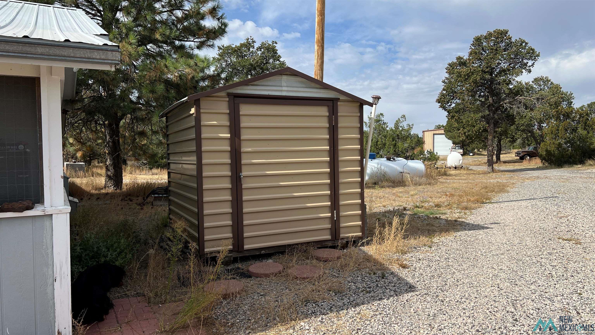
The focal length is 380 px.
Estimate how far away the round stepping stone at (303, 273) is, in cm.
431.2
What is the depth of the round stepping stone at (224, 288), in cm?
373.6
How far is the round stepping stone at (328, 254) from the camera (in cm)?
499.6
